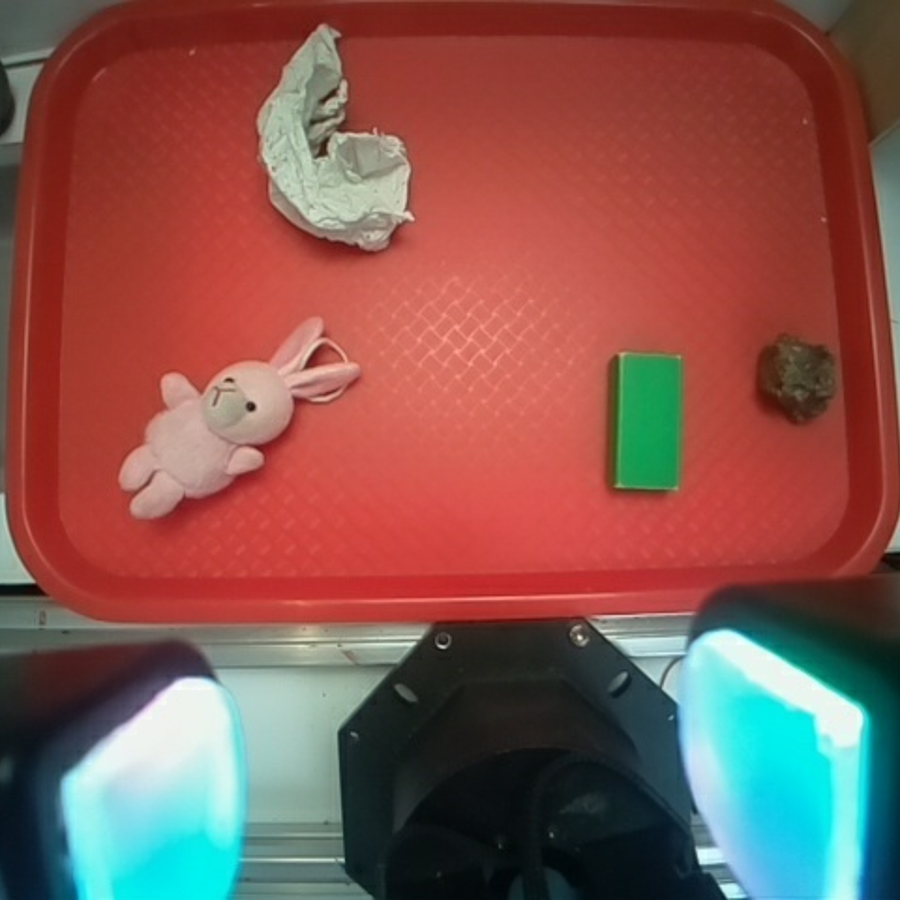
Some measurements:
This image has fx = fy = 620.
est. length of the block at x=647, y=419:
62 mm.
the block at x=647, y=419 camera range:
280 mm.
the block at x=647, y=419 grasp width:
33 mm.
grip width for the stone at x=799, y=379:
39 mm.
